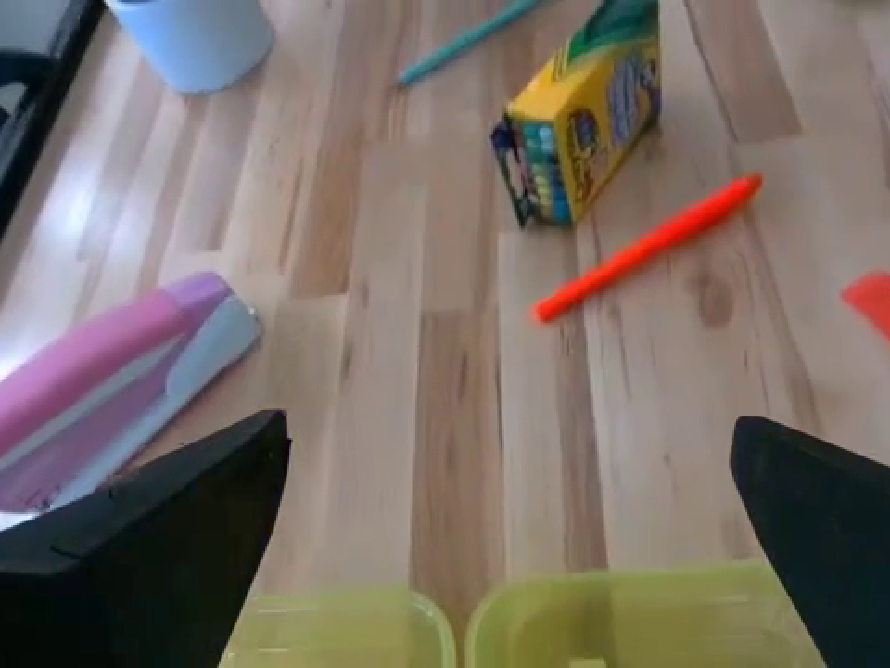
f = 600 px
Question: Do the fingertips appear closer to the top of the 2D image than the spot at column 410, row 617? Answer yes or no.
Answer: yes

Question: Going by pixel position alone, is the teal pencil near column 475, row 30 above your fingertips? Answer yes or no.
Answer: yes

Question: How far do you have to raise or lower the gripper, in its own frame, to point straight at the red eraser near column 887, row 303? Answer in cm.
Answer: 2.7cm down

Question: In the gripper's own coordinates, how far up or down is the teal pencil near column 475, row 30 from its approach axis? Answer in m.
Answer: 0.119m up

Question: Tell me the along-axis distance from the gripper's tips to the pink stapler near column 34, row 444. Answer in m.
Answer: roughly 0.151m

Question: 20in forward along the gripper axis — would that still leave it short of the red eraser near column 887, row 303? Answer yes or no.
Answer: no

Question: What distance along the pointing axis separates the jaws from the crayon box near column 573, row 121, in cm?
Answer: roughly 22.2cm

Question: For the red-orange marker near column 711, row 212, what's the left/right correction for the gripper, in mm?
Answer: 119mm right

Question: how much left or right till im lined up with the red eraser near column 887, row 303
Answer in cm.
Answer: 19.3cm right

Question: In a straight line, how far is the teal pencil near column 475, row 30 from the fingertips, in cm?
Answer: roughly 41.7cm

